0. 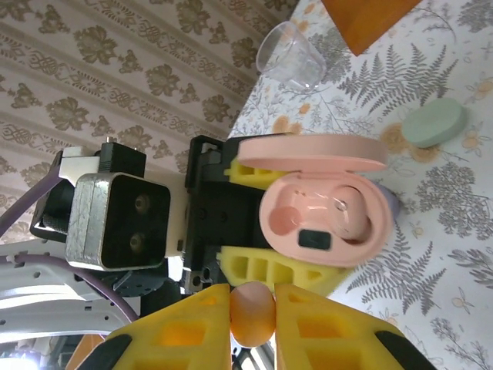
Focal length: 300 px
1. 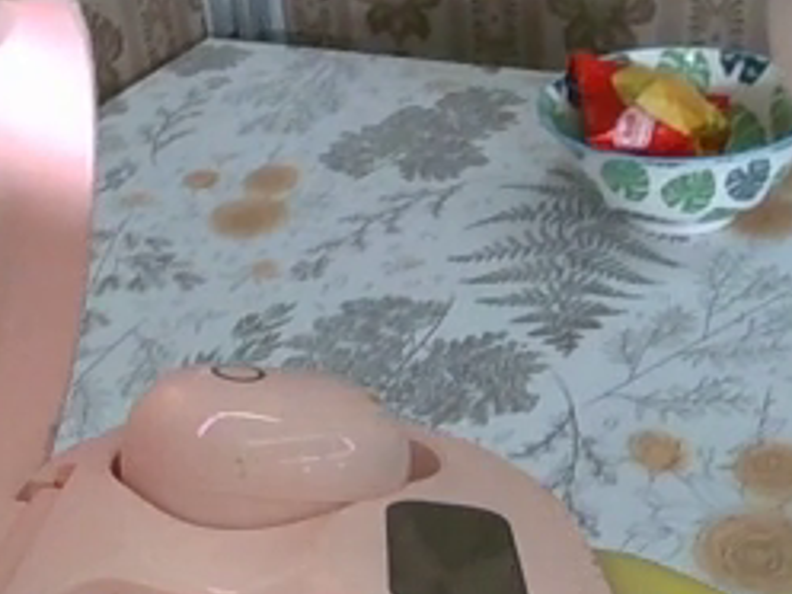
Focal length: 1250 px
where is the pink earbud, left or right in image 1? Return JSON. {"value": "left"}
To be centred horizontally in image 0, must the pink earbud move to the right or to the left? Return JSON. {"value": "left"}
